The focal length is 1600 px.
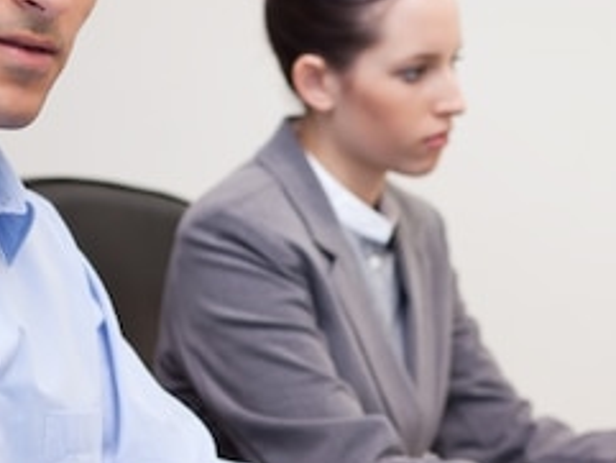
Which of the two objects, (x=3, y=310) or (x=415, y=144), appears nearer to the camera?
(x=3, y=310)

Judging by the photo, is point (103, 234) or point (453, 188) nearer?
point (103, 234)

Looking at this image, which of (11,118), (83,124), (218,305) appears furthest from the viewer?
(83,124)

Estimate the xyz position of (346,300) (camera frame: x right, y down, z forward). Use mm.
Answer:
(51, 91, 2114)

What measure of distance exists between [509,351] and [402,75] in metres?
0.85

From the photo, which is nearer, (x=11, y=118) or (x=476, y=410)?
(x=11, y=118)

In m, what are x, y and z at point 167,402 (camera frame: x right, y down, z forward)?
(-0.13, 0.16, 1.51)

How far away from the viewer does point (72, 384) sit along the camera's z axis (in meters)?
1.37

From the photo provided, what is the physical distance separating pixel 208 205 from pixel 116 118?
854 mm

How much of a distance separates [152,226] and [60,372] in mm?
846

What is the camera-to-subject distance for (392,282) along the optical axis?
7.58 ft

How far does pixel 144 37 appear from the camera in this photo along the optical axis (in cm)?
291

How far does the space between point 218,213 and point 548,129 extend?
1031 millimetres

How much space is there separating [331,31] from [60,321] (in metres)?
1.00

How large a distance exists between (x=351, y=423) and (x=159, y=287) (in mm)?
454

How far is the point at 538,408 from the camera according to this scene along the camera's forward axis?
2.97m

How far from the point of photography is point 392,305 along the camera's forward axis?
2.29m

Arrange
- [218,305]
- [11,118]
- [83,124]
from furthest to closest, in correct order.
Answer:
[83,124] > [218,305] > [11,118]

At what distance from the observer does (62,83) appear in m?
2.89

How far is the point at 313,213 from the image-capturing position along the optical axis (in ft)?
7.05

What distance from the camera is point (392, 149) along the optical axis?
2277mm

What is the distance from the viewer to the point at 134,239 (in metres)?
2.17

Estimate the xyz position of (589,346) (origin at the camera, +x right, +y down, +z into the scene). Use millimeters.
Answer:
(522, 214, 2945)
